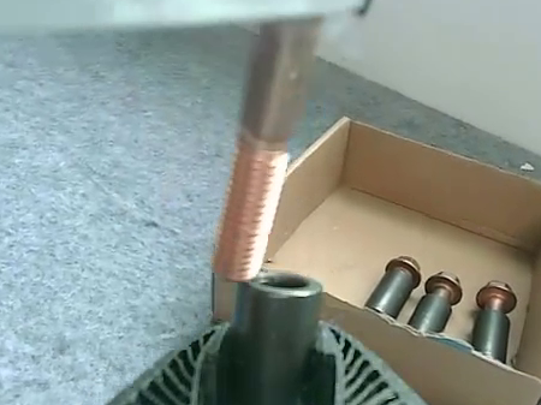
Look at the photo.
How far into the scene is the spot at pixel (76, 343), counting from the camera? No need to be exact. ~26 cm
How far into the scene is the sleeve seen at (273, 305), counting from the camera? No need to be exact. ~11 cm
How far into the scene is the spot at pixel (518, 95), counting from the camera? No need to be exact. ~45 cm
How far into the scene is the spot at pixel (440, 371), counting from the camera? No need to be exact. ~22 cm
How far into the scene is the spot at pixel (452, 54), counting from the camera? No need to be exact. ~47 cm
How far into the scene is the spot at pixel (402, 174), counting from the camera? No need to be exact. ~35 cm
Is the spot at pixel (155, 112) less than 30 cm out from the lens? no
